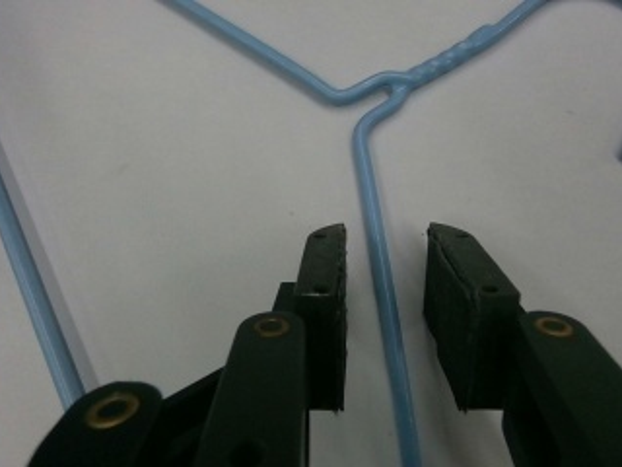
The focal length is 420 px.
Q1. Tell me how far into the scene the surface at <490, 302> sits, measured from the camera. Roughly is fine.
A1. Approx. 7 cm.

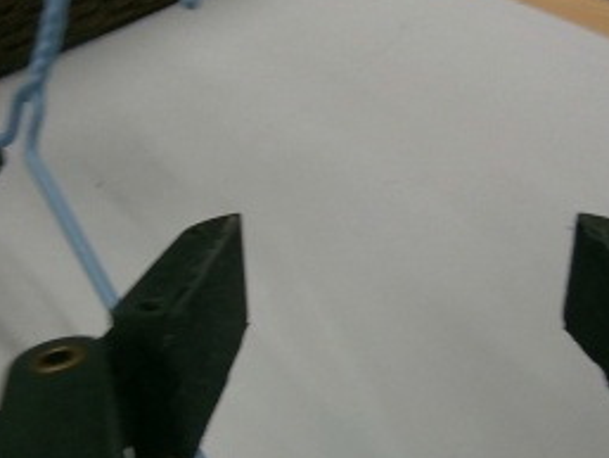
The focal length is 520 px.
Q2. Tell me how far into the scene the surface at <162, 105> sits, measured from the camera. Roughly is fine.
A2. Approx. 36 cm.

